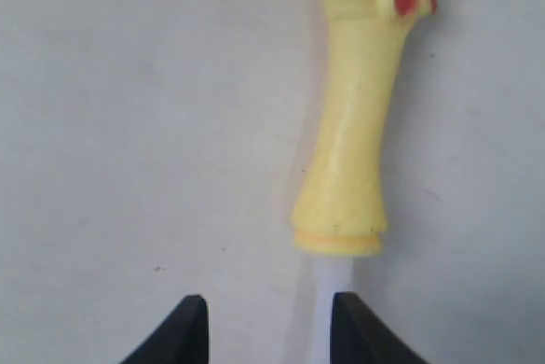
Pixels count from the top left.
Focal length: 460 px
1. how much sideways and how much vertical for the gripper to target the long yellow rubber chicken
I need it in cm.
right: 2.9 cm and up: 0.3 cm
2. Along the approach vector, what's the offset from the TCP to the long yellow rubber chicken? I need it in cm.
6.6 cm
